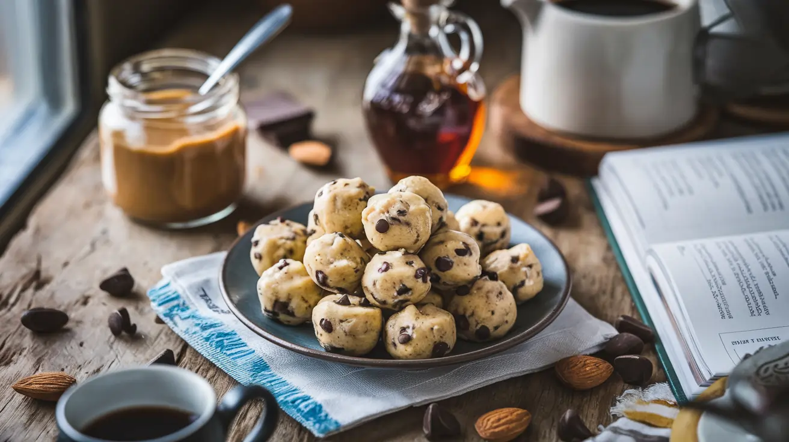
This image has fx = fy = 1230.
Is the wooden trivet seen at (569, 145) farther from the camera than the cookie dough ball seen at (420, 333)? Write 1 for yes and 0 for no. 1
Which is closer to where the photo was taken from, the white and blue striped napkin or the glass jar seen at (172, 140)? white and blue striped napkin
Find the real distance, not the image one, between the glass jar seen at (172, 140) and the white and blue striped napkin seen at (334, 381). Report lengths in centimetres. Digits only. 19.9
Guess how far point (658, 134) is from the lens. Report lengths in centimetres. Digits only. 77.9
Of the two, the dark blue ceramic plate and point (198, 167), which one is farther back? point (198, 167)
hey which is further back, point (186, 182) or point (192, 18) point (192, 18)
